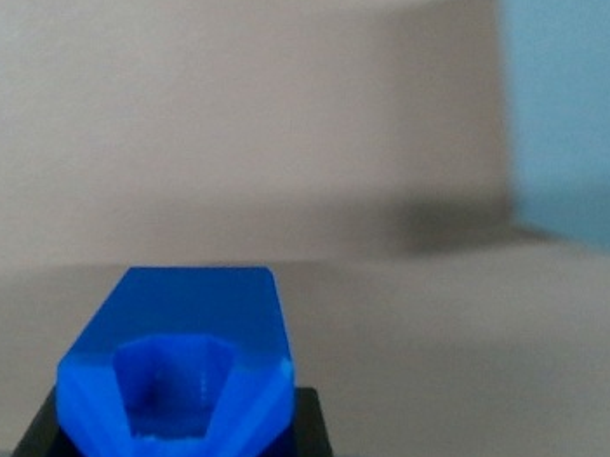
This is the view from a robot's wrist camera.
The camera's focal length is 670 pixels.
Of the point at column 192, row 417 and the point at column 4, row 237, the camera is farther from the point at column 4, row 237.
Of the point at column 496, row 315 and the point at column 37, row 72, the camera is farther from the point at column 496, row 315.
The estimated depth of the point at column 9, row 273 from the camera is 10 inches.
The point at column 343, row 59 sits 10 inches from the camera.
